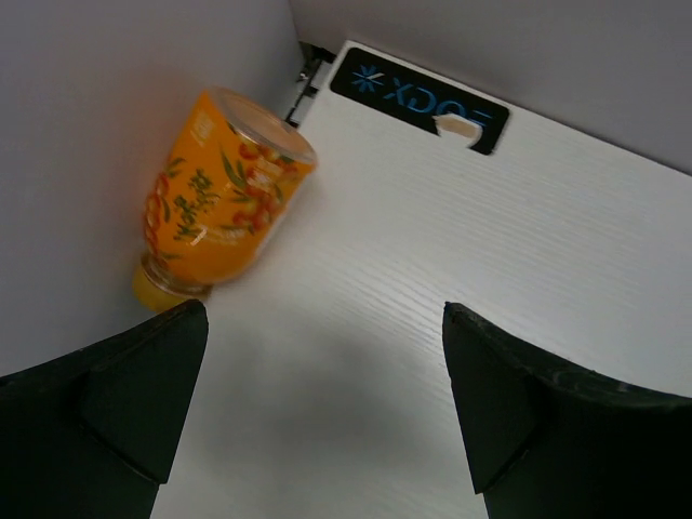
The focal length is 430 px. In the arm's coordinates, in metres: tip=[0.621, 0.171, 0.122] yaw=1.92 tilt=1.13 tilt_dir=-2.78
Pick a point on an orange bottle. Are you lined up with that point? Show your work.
Orange bottle: at (234, 172)
Going straight down, the gripper lands at: (333, 333)
Gap right in the picture: about -0.041 m
Gap up in the picture: about 0.063 m
Picture right, in the arm's axes = (cos(yaw), sin(yaw)) = (cos(1.92), sin(1.92)) = (-0.342, 0.940)
Picture up, in the arm's axes = (-sin(yaw), cos(yaw)) = (-0.940, -0.342)
Move = gap right * picture right + gap up * picture up = -0.041 * (-0.342, 0.940) + 0.063 * (-0.940, -0.342) = (-0.045, -0.060) m
Target = tip + move = (0.621, 0.171) + (-0.045, -0.060) = (0.576, 0.111) m
Length of the move = sqrt((-0.045)^2 + (-0.060)^2) = 0.075 m
Lined up (within 0.02 m)? 0.075 >= 0.02, so no
